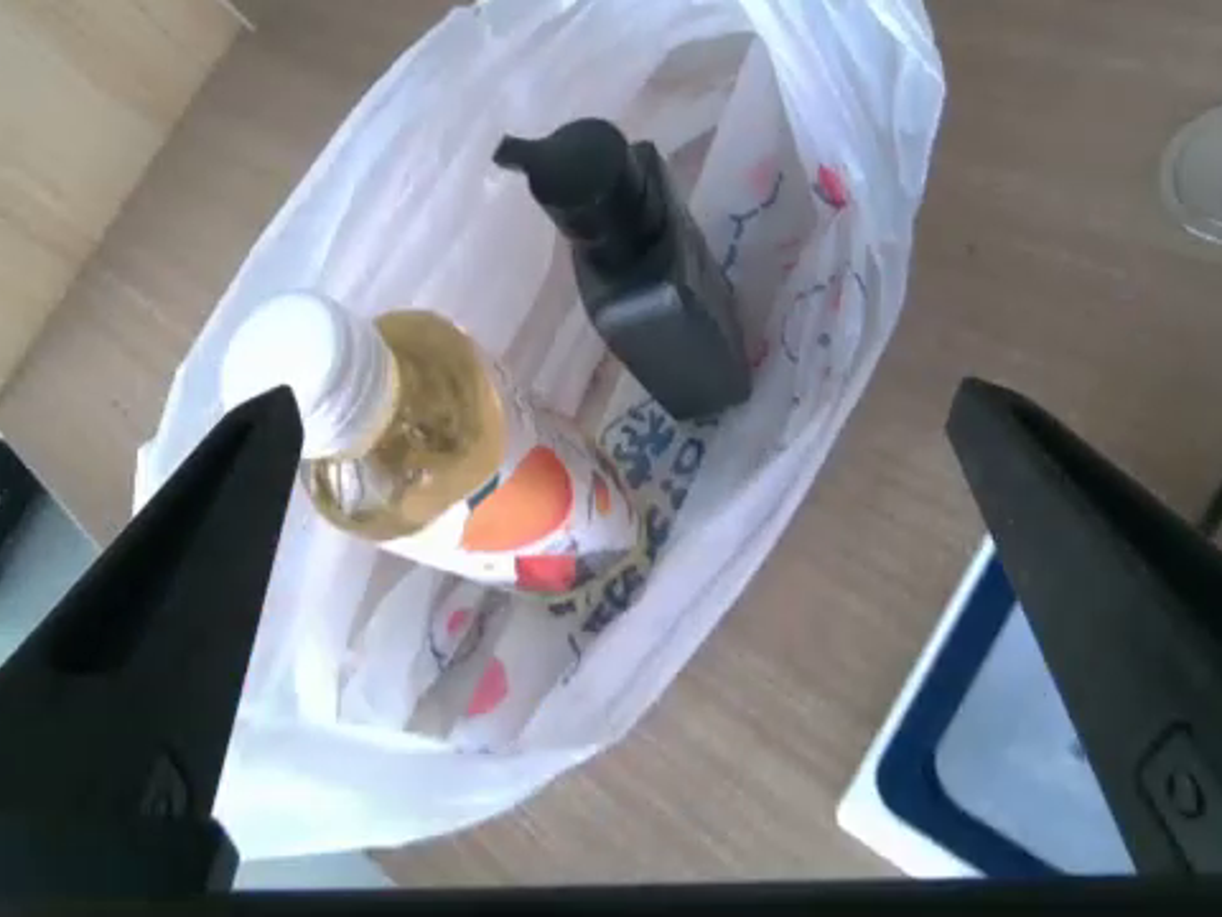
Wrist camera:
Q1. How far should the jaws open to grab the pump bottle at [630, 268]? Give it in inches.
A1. Around 1.7 inches.

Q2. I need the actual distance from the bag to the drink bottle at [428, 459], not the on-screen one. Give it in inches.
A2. Around 5.5 inches.

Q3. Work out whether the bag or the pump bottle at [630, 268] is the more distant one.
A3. The bag.

